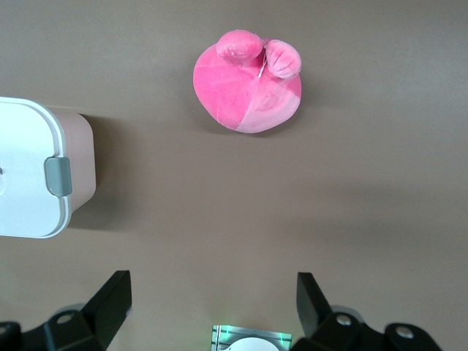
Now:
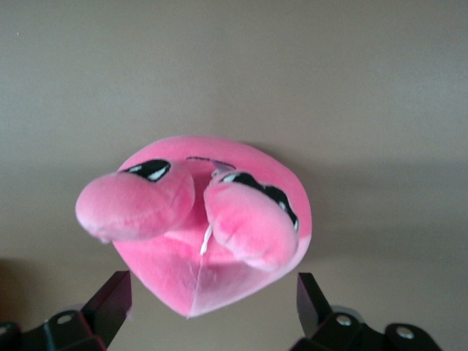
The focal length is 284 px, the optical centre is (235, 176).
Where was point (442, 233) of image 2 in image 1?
[369, 117]
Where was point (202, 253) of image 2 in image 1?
[259, 77]
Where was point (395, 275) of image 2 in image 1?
[342, 140]
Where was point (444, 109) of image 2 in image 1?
[378, 45]
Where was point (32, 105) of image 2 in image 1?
[136, 15]
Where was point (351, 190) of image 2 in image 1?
[323, 87]
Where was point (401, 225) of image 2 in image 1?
[348, 111]
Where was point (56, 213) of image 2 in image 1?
[142, 89]
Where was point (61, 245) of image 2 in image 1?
[143, 110]
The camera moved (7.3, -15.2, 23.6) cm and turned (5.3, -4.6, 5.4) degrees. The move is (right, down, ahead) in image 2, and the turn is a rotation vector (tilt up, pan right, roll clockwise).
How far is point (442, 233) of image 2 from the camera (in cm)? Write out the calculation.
Same point in image 1: (369, 117)
Lens distortion: small
With the camera's turn undone = (369, 117) rotated by (-5.3, 4.6, -5.4) degrees = (390, 128)
Parallax in y = 128 − 233 = -105 px
Pixels from centre = 128 − 176 = -48 px
Depth = (focal length × move down − pixels from centre × move ahead) / parallax = (284 × (-15.2) − (-48) × 23.6) / (-105) = (-4316.8 − (-1132.8)) / (-105) = -3184 / (-105) = 30.3 cm
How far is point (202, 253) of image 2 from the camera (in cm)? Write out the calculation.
Same point in image 1: (259, 77)
Lens distortion: small
With the camera's turn undone = (259, 77) rotated by (-5.3, 4.6, -5.4) degrees = (273, 102)
Parallax in y = 102 − 253 = -151 px
Pixels from centre = 102 − 176 = -74 px
Depth = (focal length × move down − pixels from centre × move ahead) / parallax = (284 × (-15.2) − (-74) × 23.6) / (-151) = (-4316.8 − (-1746.4)) / (-151) = -2570.4 / (-151) = 17.0 cm
